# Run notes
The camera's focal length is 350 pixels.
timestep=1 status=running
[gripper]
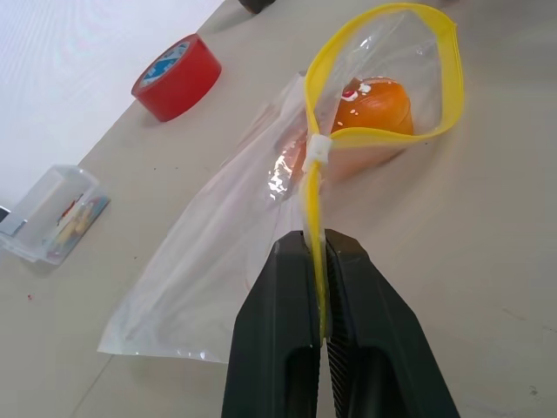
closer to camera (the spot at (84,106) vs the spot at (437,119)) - The spot at (437,119).
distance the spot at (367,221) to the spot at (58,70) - 71 centimeters.
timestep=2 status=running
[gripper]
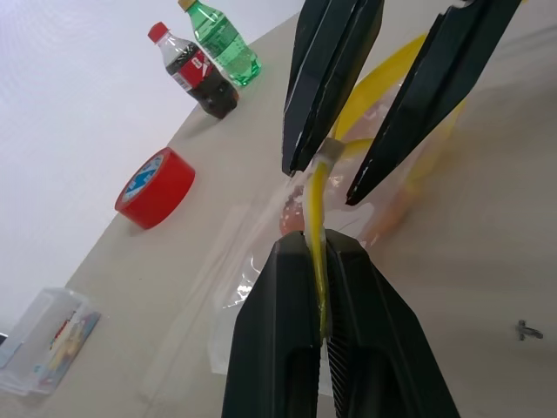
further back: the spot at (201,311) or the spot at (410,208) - The spot at (201,311).
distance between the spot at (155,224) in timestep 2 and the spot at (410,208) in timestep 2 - 36 centimeters.
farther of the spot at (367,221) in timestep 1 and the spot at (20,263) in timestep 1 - The spot at (20,263) in timestep 1.
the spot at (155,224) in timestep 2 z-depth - 46 centimeters.
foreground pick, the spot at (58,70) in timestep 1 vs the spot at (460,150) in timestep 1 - The spot at (460,150) in timestep 1.
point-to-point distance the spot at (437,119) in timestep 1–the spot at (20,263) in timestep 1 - 49 centimeters.
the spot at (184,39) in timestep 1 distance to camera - 44 centimeters.
